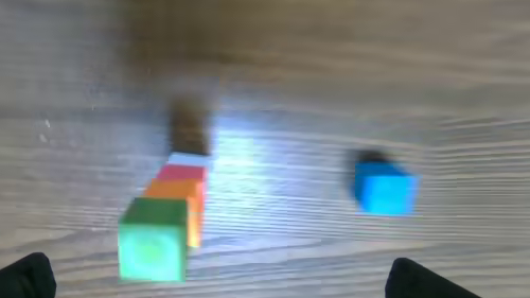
[INFO] side shift to align with the green cube at (154, 243): left 0.023 meters
[INFO] side shift to align with the orange cube at (172, 188): left 0.022 meters
[INFO] side shift to align with the small blue cube at (384, 190): right 0.094 meters
[INFO] axial distance tip to the green cube at (154, 243): 0.020 meters
